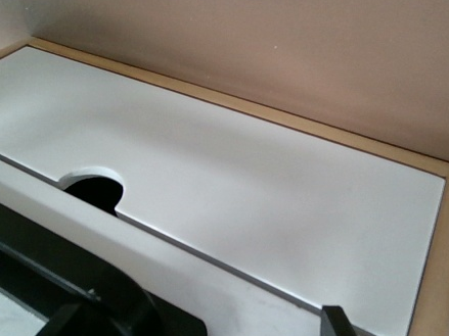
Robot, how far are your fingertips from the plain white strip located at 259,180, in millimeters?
The plain white strip located at 259,180 is 72 mm away.
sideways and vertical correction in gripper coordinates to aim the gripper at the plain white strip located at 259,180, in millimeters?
To line the gripper up with the plain white strip located at 259,180 in its own frame, it should move 25 mm to the right and 49 mm up.
